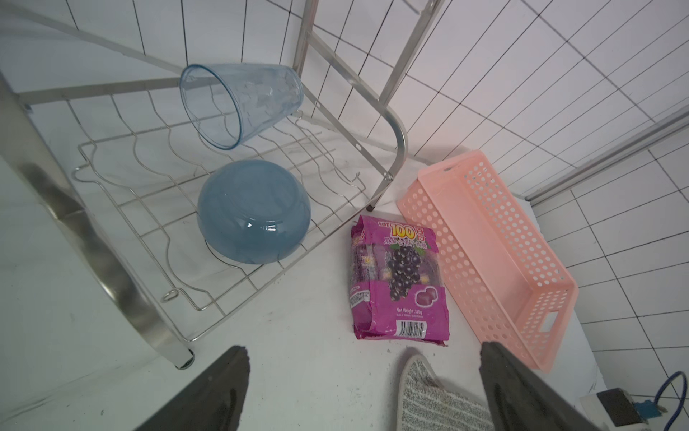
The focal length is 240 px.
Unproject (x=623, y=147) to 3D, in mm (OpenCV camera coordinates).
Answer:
(674, -157, 597)

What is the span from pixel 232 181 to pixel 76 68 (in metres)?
0.29

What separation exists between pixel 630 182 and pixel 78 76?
1032mm

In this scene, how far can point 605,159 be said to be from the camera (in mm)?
619

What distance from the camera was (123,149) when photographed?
0.936ft

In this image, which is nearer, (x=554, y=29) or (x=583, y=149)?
(x=554, y=29)

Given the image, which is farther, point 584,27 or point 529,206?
point 529,206

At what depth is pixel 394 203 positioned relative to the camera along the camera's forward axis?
18.55 inches

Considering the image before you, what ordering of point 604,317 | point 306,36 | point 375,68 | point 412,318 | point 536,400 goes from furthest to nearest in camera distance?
1. point 604,317
2. point 375,68
3. point 306,36
4. point 412,318
5. point 536,400

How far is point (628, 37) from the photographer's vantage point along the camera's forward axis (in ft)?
1.35

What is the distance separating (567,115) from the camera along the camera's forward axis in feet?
1.76

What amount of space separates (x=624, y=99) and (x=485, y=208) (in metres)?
0.34

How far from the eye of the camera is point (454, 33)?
387 millimetres

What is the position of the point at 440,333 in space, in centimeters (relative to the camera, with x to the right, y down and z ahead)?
(12.1, 15.1, 33.0)

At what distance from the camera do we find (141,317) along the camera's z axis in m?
0.13

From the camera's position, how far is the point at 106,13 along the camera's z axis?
1.051ft

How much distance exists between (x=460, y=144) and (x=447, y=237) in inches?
11.29

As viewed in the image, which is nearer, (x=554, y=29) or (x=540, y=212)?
(x=554, y=29)

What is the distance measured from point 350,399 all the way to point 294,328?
0.336ft

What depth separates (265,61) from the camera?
1.335 ft

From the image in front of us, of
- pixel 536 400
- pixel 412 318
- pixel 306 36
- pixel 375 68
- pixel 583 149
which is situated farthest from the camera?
pixel 583 149

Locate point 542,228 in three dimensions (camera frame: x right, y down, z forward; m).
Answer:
(0.550, 0.036, 0.696)

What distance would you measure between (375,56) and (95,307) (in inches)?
18.96
